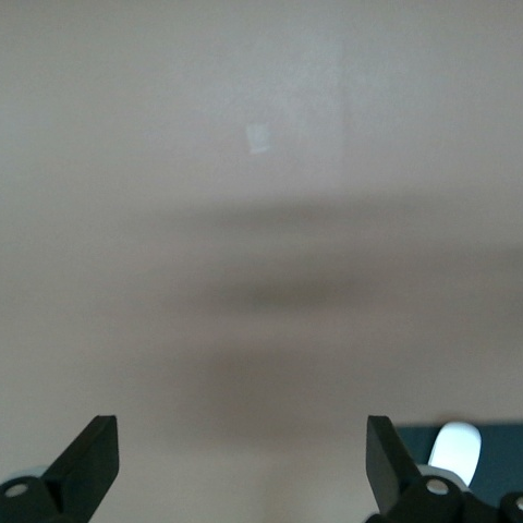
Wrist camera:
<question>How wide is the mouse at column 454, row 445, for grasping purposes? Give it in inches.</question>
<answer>2.5 in</answer>
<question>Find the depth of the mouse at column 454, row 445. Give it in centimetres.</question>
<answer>54.8 cm</answer>
